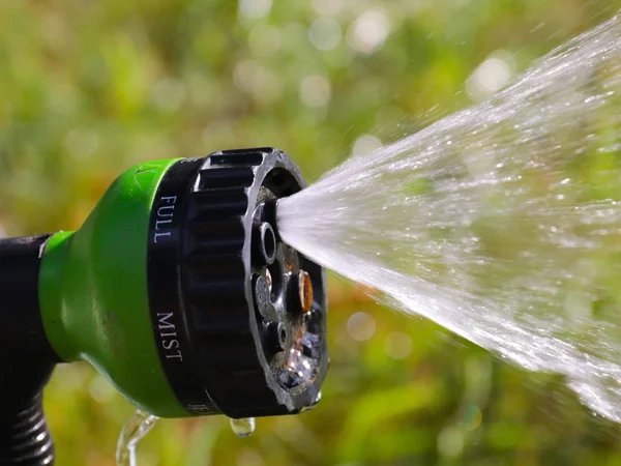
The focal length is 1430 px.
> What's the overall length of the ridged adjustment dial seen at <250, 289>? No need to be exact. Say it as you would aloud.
fifty-seven millimetres
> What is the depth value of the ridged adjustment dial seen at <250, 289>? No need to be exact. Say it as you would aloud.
three hundred one millimetres
